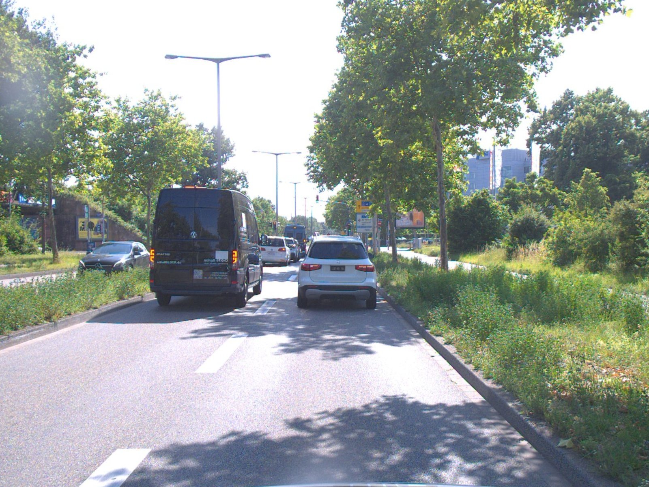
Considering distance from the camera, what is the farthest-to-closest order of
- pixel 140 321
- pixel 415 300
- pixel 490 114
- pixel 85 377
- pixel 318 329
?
pixel 490 114, pixel 415 300, pixel 140 321, pixel 318 329, pixel 85 377

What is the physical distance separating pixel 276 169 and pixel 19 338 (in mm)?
61160

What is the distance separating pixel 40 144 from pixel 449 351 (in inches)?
1113

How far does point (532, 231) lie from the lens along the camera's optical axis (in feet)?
127

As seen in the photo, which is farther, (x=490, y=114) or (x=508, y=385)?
(x=490, y=114)

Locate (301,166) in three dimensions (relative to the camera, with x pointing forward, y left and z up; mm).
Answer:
(64430, 2192, 7192)

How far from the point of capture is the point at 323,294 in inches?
561

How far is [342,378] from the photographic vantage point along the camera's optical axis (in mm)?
7503

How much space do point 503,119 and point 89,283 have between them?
1505cm

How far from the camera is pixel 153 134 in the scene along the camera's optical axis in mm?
51914

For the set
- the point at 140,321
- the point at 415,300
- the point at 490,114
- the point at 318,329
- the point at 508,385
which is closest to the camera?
the point at 508,385

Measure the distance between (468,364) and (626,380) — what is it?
1844mm

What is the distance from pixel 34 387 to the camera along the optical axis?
6.88 m

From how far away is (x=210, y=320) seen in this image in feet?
41.5

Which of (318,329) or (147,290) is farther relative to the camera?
(147,290)

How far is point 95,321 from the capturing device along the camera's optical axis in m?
12.3

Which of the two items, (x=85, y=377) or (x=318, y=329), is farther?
(x=318, y=329)

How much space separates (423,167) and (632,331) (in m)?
25.3

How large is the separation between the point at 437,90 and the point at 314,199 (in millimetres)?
53998

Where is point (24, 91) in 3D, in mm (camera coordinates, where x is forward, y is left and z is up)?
(35578, 15996, 7759)

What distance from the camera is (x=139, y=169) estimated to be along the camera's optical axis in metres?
49.5

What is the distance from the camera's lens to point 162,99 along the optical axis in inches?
2084

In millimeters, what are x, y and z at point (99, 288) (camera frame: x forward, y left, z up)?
(14501, 4900, -927)
